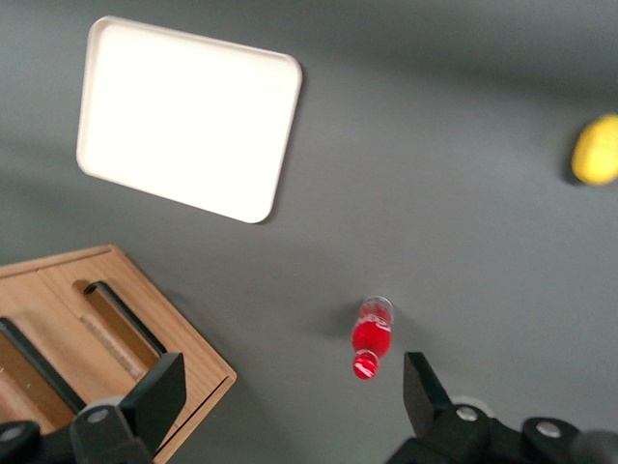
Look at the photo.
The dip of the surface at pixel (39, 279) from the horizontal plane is 89 degrees.
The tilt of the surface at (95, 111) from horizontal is 1 degree.
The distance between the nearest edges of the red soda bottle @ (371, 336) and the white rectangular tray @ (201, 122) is 0.21 metres.
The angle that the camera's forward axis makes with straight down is 16 degrees.
